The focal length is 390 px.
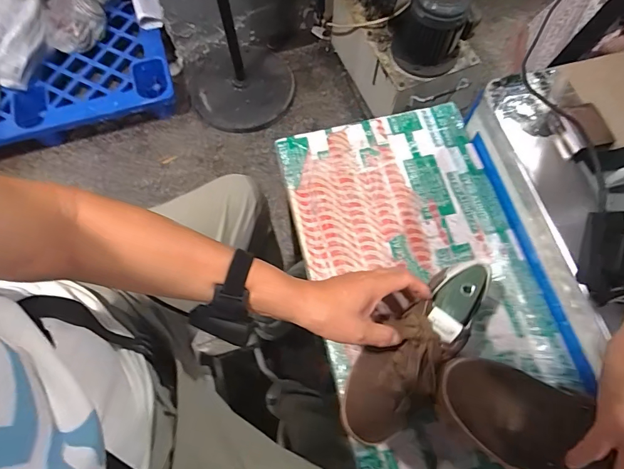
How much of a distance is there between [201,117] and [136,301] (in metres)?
1.149

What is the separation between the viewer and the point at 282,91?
1.558 metres

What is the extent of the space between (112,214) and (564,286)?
56.0cm

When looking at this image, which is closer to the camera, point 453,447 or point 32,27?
point 453,447

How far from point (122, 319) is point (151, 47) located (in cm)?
139.0

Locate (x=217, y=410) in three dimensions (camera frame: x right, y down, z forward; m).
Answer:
(-0.125, 0.233, 0.521)

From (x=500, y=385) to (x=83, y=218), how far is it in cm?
44.4

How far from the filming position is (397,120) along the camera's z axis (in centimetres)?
67.6

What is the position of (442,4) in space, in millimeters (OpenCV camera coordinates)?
(354, -625, 1071)

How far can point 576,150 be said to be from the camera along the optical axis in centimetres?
55.2

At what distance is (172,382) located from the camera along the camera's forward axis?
49.1 centimetres

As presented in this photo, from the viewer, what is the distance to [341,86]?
5.182ft

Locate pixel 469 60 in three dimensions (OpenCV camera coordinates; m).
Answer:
(0.505, -0.557, 1.260)

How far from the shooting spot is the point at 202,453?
0.465 meters

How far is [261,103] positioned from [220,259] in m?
1.201

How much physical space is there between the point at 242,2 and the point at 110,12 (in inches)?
20.61

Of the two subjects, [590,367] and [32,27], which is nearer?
[590,367]

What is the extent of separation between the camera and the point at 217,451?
1.571 feet

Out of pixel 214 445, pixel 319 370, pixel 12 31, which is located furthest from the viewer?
pixel 12 31

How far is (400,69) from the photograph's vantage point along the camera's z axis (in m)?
1.267

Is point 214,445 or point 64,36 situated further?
point 64,36

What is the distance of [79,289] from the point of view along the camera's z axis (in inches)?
19.21

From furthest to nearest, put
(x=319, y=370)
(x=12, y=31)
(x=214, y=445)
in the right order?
(x=12, y=31)
(x=319, y=370)
(x=214, y=445)
